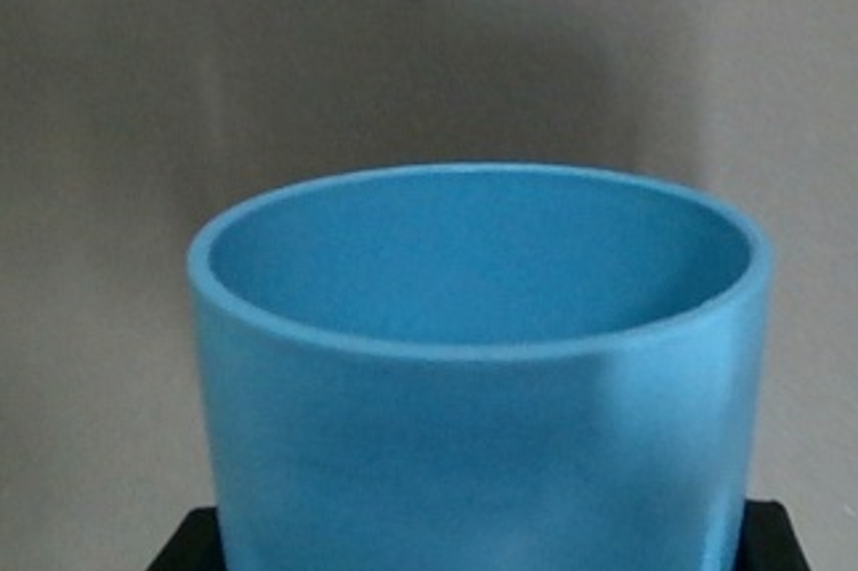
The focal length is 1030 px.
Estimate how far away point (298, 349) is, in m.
0.111
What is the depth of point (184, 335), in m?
0.200
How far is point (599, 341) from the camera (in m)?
0.114
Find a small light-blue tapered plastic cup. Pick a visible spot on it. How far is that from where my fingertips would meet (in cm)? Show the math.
Where the fingertips would meet: pixel (488, 543), depth ≈ 16.4 cm
Small light-blue tapered plastic cup: pixel (482, 375), depth ≈ 11.0 cm
Forward = object depth - fingertip depth = 11.0 - 16.4 = -5.4 cm
Right of the fingertips ≈ 0.3 cm
Down from the fingertips ≈ -3.8 cm
Total distance = sqrt(forward^2 + right^2 + down^2) = sqrt((-5.4)^2 + 0.3^2 + (-3.8)^2) = 6.6 cm
